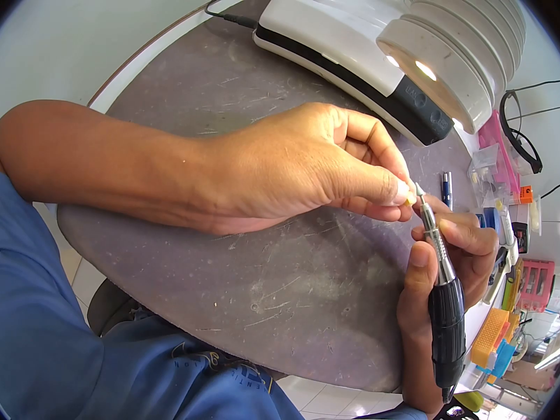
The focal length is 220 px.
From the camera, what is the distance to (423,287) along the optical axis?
0.103 m

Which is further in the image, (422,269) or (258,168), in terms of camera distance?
(422,269)

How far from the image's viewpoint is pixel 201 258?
0.142 metres

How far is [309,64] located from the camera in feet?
0.489

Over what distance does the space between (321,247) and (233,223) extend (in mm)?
85

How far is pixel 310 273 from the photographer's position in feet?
0.538

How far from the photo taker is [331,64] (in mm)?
140

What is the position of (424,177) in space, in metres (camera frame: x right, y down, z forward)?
(0.169, -0.040, 0.208)

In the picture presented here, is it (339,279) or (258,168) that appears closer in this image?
(258,168)

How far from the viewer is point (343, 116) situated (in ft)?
0.397

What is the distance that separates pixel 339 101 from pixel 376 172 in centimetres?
11.7

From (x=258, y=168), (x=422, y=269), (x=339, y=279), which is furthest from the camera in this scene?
(x=339, y=279)

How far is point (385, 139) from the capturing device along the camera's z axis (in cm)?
12.0

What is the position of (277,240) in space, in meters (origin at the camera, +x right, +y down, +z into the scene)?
(-0.002, 0.022, 0.158)

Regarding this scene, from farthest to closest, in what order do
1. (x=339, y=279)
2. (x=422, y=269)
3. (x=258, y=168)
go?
(x=339, y=279), (x=422, y=269), (x=258, y=168)

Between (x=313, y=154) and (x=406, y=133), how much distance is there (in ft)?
0.478

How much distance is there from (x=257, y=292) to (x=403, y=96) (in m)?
0.197

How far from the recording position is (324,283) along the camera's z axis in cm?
16.7

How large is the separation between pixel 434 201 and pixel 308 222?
98 millimetres

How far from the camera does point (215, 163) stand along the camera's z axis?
0.271ft

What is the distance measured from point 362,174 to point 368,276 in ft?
0.407

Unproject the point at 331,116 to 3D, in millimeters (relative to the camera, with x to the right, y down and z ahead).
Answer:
(31, -55, 116)
